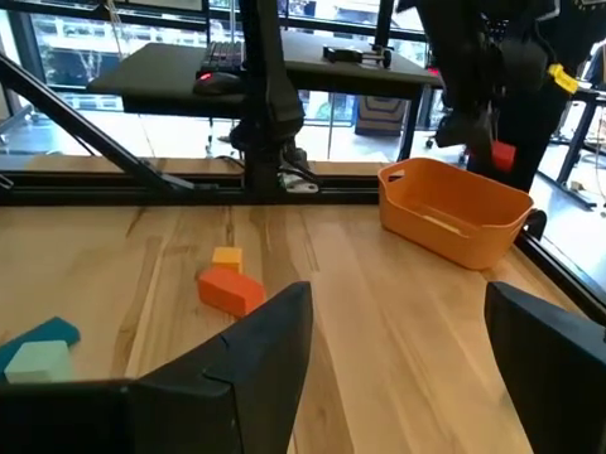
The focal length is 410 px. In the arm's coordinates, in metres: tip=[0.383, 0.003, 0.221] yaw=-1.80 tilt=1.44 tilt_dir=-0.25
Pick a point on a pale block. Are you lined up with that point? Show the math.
Pale block: pixel (42, 360)
Going straight down, the gripper lands: below the picture
Gap right in the picture ≈ -0.231 m
Gap up in the picture ≈ 0.137 m
Picture right, in the arm's axes = (cos(yaw), sin(yaw)) = (cos(-1.80), sin(-1.80)) = (-0.227, -0.974)
Picture up, in the arm's axes = (-sin(yaw), cos(yaw)) = (0.974, -0.227)
Move = gap right * picture right + gap up * picture up = -0.231 * (-0.227, -0.974) + 0.137 * (0.974, -0.227) = (0.186, 0.194) m
Target = tip + move = (0.383, 0.003) + (0.186, 0.194) = (0.569, 0.197) m
Length of the move = sqrt(0.186^2 + 0.194^2) = 0.269 m
Lined up (within 0.02 m)? 0.269 >= 0.02, so no
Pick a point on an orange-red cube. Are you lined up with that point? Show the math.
Orange-red cube: pixel (229, 290)
Going straight down, the gripper lands: below the picture
Gap right in the picture ≈ -0.121 m
Gap up in the picture ≈ 0.242 m
Picture right, in the arm's axes = (cos(yaw), sin(yaw)) = (cos(-1.80), sin(-1.80)) = (-0.227, -0.974)
Picture up, in the arm's axes = (-sin(yaw), cos(yaw)) = (0.974, -0.227)
Move = gap right * picture right + gap up * picture up = -0.121 * (-0.227, -0.974) + 0.242 * (0.974, -0.227) = (0.263, 0.063) m
Target = tip + move = (0.383, 0.003) + (0.263, 0.063) = (0.646, 0.066) m
Length of the move = sqrt(0.263^2 + 0.063^2) = 0.270 m
Lined up (within 0.02 m)? 0.270 >= 0.02, so no
